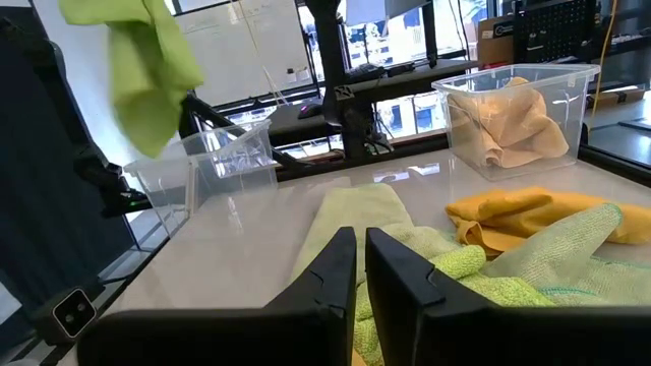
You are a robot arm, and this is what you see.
Relative to my gripper, is the lime green towel at <580, 279> on the left or the right? In this image, the lime green towel at <580, 279> sits on the gripper's right.
Where does the lime green towel at <580, 279> lie vertically with respect to the gripper's line of approach, according to the wrist camera? In tool coordinates, the vertical delta from the gripper's pointing axis to the lime green towel at <580, 279> is 13.3 centimetres down.
Teleop check — nudging the hand 30 centimetres forward, would it still be short of the lime green towel at <580, 279>? no
